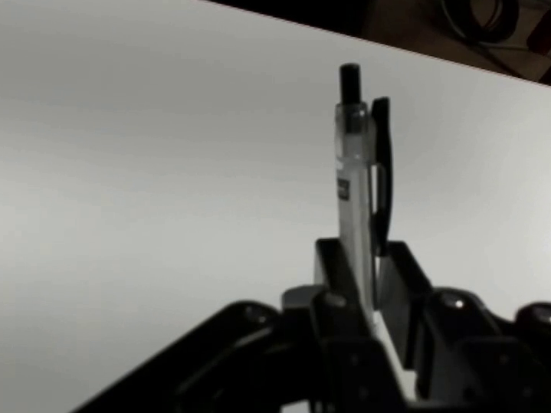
[request] Please report the distance between the lens and the pen at (354,200). (Unit: mm) A rough figure will do.
[reply] 171 millimetres
[request] How far is the surface at (532,174) from me, looking through this camera (mm)? A rough figure will do.
[reply] 415 millimetres
[request] how far away is the surface at (80,302) from the camera in this shot
(Unit: mm) A rough figure will do.
[reply] 383 millimetres
